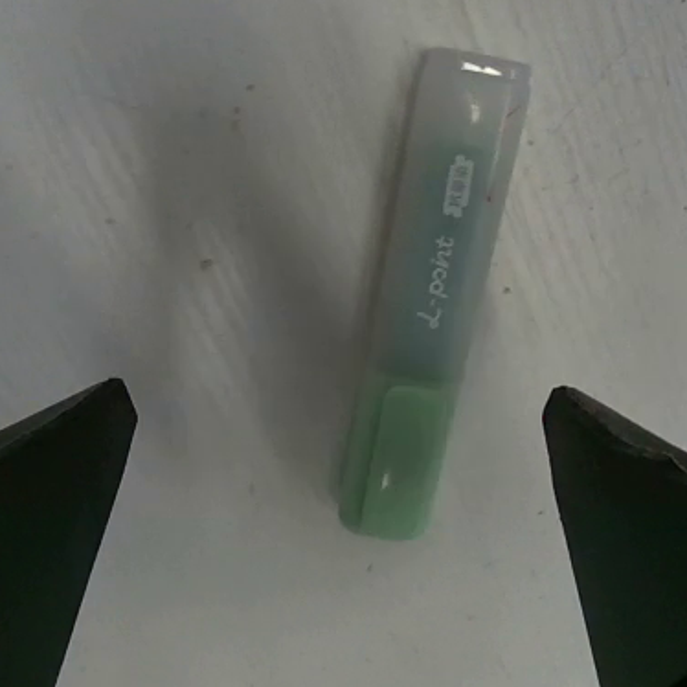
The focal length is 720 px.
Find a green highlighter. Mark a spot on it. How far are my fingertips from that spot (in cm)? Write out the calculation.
Where the fingertips would meet: pixel (335, 403), depth ≈ 14.9 cm
Green highlighter: pixel (473, 96), depth ≈ 15.9 cm
Ahead = object depth − fingertip depth = 15.9 − 14.9 = 1.0 cm
Right of the fingertips ≈ 3.0 cm
Down from the fingertips ≈ -6.7 cm
Straight-line distance = √(ahead² + right² + down²) = √(1.0² + 3.0² + (-6.7)²) = 7.4 cm
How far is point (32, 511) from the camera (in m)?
0.110
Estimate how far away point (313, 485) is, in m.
0.191
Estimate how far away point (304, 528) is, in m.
0.195
